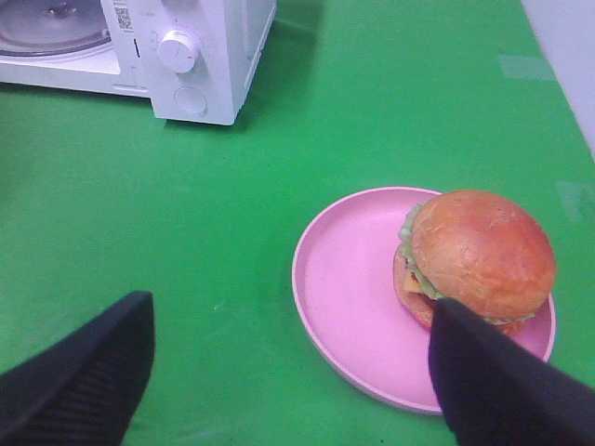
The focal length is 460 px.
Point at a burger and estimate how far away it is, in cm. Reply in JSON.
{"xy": [471, 248], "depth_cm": 31.1}
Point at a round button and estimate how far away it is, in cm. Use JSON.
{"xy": [189, 98], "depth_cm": 49.5}
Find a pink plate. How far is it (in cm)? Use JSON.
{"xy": [354, 318], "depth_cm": 38.1}
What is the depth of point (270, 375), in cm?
35.7
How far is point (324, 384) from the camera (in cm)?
35.3
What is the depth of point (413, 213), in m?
0.362
